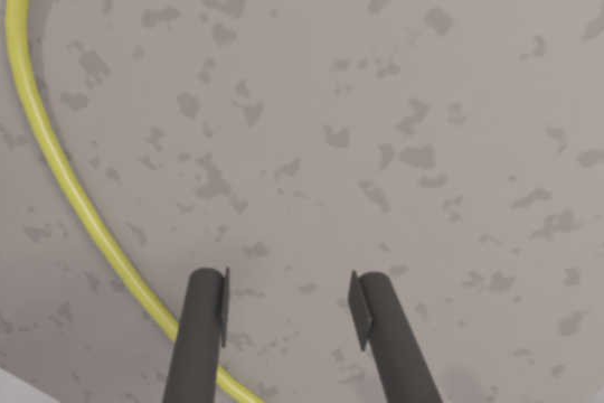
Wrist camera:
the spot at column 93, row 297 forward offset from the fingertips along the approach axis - 60 millimeters
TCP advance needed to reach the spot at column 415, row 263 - 39 millimeters
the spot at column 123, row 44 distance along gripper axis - 68 millimeters
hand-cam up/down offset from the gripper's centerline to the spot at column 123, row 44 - up by 47 millimeters
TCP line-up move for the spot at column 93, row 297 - left by 80 millimeters, down by 58 millimeters
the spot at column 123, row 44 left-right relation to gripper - left
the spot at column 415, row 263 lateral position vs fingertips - right by 48 millimeters
